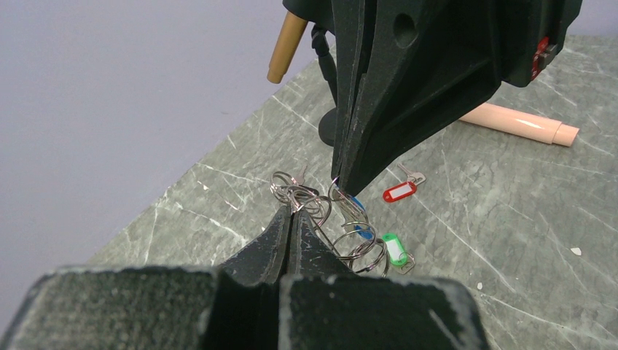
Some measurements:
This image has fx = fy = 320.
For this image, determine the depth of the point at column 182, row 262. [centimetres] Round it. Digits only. 51
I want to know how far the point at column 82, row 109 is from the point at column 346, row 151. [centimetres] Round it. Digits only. 56
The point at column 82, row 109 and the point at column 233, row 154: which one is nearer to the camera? point at column 82, row 109
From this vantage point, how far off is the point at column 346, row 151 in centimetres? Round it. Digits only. 13
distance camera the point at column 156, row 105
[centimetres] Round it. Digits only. 60
